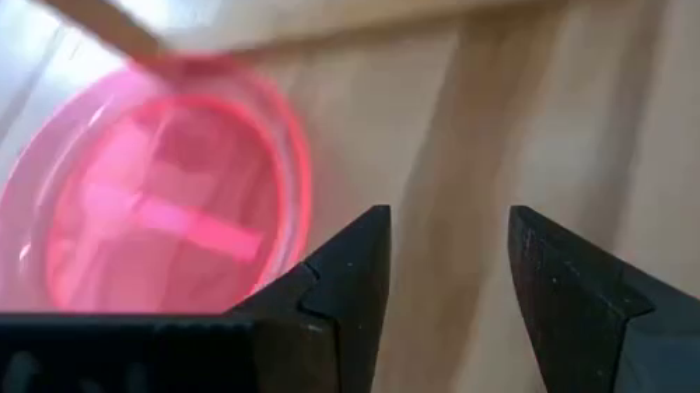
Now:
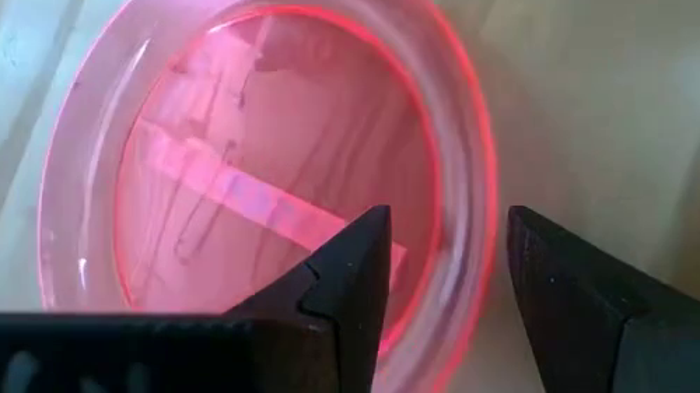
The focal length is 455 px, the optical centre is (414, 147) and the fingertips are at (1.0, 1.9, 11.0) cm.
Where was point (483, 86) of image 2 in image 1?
[310, 154]
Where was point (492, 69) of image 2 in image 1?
[314, 142]
